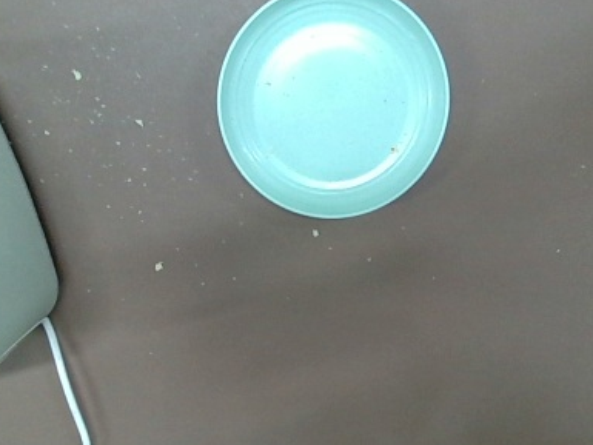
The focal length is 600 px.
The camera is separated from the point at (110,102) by 525 millimetres.
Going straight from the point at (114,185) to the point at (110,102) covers 73 millimetres.
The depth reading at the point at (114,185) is 542 millimetres.
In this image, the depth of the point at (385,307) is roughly 578 millimetres.
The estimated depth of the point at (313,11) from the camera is 503 millimetres.
